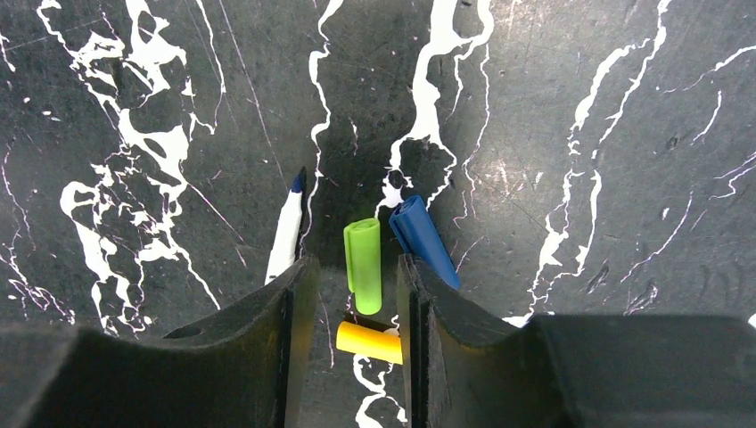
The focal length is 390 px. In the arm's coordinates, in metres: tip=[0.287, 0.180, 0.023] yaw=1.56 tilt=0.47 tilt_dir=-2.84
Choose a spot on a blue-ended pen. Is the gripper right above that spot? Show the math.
Blue-ended pen: at (290, 218)
Going straight down, the gripper lands at: (357, 260)
Gap right in the image ≈ -0.026 m
Gap up in the image ≈ 0.015 m
Image right, in the arm's axes = (cos(yaw), sin(yaw)) = (cos(1.56), sin(1.56)) = (0.011, 1.000)
Image up, in the arm's axes = (-sin(yaw), cos(yaw)) = (-1.000, 0.011)
Move = gap right × image right + gap up × image up = -0.026 × (0.011, 1.000) + 0.015 × (-1.000, 0.011) = (-0.015, -0.026) m
Goal = tip + move = (0.287, 0.180) + (-0.015, -0.026) = (0.272, 0.154) m
Length of the move = √((-0.015)² + (-0.026)²) = 0.030 m
Lined up (within 0.02 m)? 0.030 ≥ 0.02, so no
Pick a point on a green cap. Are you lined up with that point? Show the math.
Green cap: at (363, 231)
Going straight down, the gripper lands at: (357, 260)
Gap right in the image ≈ 0.003 m
Gap up in the image ≈ 0.012 m
Image right, in the arm's axes = (cos(yaw), sin(yaw)) = (cos(1.56), sin(1.56)) = (0.011, 1.000)
Image up, in the arm's axes = (-sin(yaw), cos(yaw)) = (-1.000, 0.011)
Move = gap right × image right + gap up × image up = 0.003 × (0.011, 1.000) + 0.012 × (-1.000, 0.011) = (-0.012, 0.003) m
Goal = tip + move = (0.287, 0.180) + (-0.012, 0.003) = (0.275, 0.183) m
Length of the move = √((-0.012)² + 0.003²) = 0.012 m
Lined up (within 0.02 m)? 0.012 < 0.02, so yes
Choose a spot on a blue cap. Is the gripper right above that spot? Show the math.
Blue cap: at (410, 222)
Going straight down, the gripper lands at: (357, 260)
Gap right in the image ≈ 0.020 m
Gap up in the image ≈ 0.016 m
Image right, in the arm's axes = (cos(yaw), sin(yaw)) = (cos(1.56), sin(1.56)) = (0.011, 1.000)
Image up, in the arm's axes = (-sin(yaw), cos(yaw)) = (-1.000, 0.011)
Move = gap right × image right + gap up × image up = 0.020 × (0.011, 1.000) + 0.016 × (-1.000, 0.011) = (-0.016, 0.020) m
Goal = tip + move = (0.287, 0.180) + (-0.016, 0.020) = (0.271, 0.200) m
Length of the move = √((-0.016)² + 0.020²) = 0.026 m
Lined up (within 0.02 m)? 0.026 ≥ 0.02, so no
